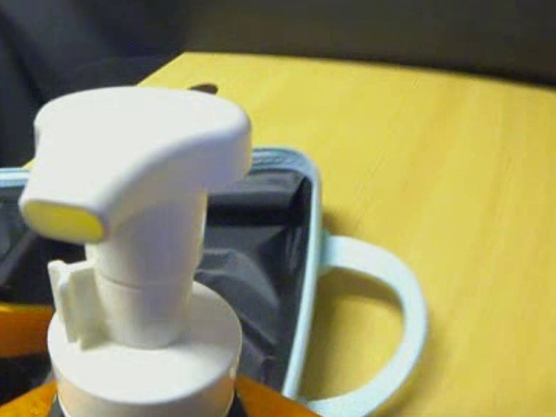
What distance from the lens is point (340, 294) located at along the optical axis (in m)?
0.363

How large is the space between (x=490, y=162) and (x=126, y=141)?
0.465 meters

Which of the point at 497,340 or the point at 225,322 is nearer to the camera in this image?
the point at 225,322

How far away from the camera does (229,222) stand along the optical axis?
0.415 metres

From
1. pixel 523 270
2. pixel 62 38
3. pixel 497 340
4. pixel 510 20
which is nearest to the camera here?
pixel 497 340

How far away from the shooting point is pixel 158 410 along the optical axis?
0.281 ft

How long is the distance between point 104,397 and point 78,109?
0.212 feet

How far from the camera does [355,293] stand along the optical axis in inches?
14.20

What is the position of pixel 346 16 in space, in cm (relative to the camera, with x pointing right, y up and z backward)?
(10.9, 28.9, -58.5)

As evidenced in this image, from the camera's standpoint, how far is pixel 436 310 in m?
0.335

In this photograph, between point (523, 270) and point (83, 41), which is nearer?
point (523, 270)

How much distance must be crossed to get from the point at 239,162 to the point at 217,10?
0.676 meters

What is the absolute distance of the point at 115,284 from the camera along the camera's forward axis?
0.261 feet

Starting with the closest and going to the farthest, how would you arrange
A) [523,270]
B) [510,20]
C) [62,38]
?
[523,270] < [510,20] < [62,38]

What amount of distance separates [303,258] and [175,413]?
240 mm

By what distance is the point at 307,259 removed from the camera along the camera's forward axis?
0.984 feet

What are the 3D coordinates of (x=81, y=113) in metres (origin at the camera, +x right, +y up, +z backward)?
(-0.032, 0.018, -0.071)

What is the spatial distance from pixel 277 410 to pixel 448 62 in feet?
1.904

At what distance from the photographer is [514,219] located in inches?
15.43

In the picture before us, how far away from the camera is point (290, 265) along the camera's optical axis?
0.380 m

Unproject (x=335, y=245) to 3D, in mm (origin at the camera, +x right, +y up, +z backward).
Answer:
(43, -31, -342)

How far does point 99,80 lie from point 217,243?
64.9 cm

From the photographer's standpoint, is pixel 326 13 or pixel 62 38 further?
pixel 62 38
